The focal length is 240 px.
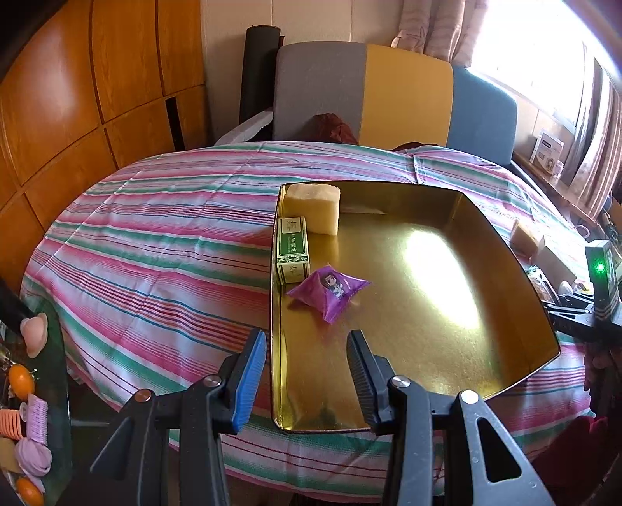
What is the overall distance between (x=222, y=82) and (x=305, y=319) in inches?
55.56

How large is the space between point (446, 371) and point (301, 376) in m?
0.13

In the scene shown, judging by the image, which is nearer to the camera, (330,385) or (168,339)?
(330,385)

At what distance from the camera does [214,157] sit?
0.48m

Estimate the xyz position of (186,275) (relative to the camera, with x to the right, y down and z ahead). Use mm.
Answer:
(-140, 5, 256)

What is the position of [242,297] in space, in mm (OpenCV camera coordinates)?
(-65, 27, 238)

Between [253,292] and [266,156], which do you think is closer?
[253,292]

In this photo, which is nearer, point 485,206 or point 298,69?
point 485,206

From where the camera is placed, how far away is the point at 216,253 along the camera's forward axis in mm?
281

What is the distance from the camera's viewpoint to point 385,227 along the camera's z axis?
1.010 ft

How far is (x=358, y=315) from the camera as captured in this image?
0.731 ft

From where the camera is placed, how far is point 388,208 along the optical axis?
321 millimetres

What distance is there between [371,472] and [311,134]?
3.308ft

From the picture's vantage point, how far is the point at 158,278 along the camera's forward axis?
0.827ft

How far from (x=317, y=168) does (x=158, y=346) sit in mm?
387

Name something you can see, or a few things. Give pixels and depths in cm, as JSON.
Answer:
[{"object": "purple candy packet", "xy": [328, 290], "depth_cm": 20.0}, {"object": "pale yellow sponge block", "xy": [312, 206], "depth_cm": 25.3}, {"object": "green carton", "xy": [292, 248], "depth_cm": 23.5}, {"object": "gold-lined box", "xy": [505, 273], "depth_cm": 21.6}]

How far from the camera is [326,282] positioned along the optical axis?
0.20 m

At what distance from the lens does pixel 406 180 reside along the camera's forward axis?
1.335 ft
